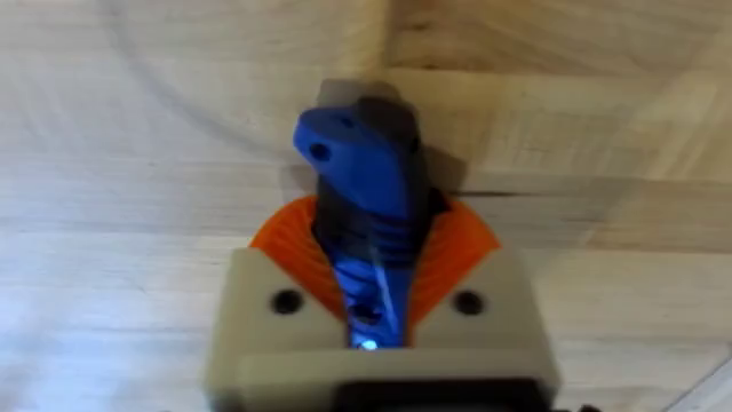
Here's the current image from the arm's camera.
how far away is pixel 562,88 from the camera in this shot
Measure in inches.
7.0 in or so.
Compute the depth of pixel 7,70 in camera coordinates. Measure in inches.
Its depth is about 6.8 in.
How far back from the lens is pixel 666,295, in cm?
The depth is 24.9 cm.
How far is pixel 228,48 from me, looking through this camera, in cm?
Looks like 16.8 cm.
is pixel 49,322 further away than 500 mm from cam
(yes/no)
no
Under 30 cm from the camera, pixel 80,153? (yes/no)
yes
